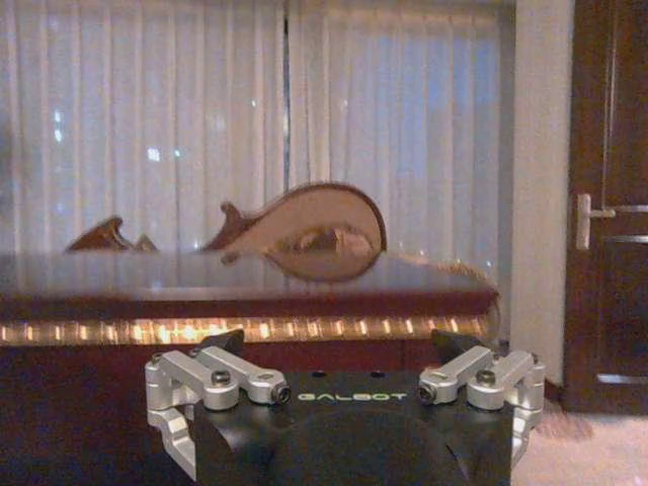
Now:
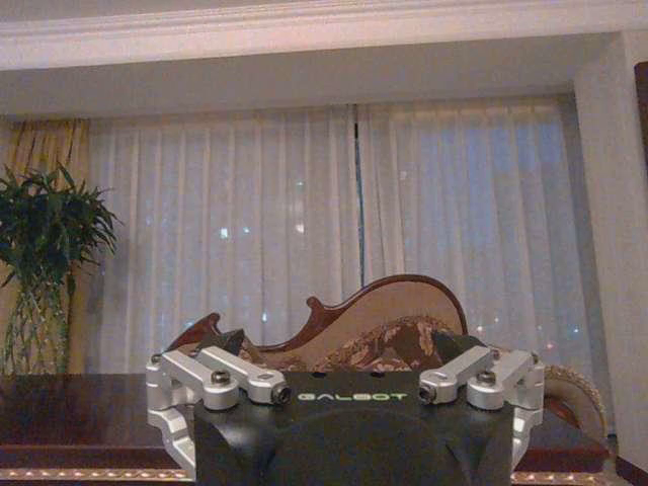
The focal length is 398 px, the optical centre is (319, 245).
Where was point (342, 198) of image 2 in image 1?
[268, 101]
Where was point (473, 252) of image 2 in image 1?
[399, 168]
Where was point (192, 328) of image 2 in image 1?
[91, 234]
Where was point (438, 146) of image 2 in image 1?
[374, 51]
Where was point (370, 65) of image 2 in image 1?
out of view
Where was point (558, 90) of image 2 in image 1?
[500, 1]
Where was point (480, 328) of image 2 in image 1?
[401, 241]
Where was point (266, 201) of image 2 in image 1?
[181, 97]
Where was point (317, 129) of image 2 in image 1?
[242, 16]
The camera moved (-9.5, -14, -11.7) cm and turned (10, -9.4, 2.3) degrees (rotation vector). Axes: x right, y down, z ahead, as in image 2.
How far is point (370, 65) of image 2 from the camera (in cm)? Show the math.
Same point in image 1: out of view, so can't triangulate
Depth ~ 226.3 cm
